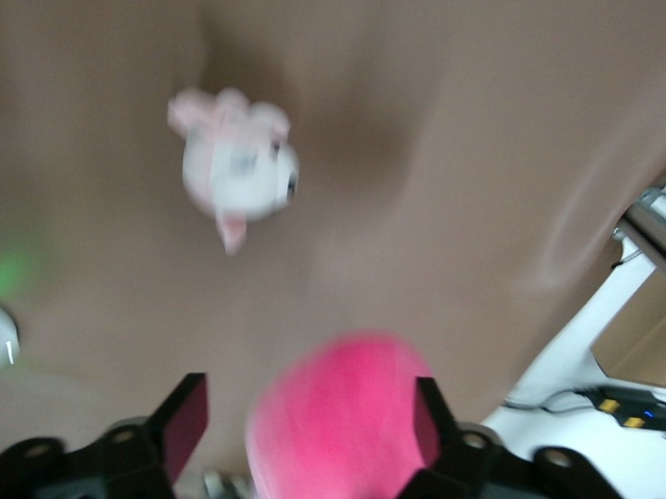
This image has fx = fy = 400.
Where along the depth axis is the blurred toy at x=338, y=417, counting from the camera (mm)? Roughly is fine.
193 millimeters
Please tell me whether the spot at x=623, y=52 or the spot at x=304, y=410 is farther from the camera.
the spot at x=623, y=52
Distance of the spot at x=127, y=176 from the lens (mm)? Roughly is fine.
562 millimeters
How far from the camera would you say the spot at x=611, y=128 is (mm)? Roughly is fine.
485 millimeters
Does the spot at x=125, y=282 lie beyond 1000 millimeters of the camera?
nope
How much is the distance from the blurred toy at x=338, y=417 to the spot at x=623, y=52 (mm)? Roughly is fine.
493 millimeters
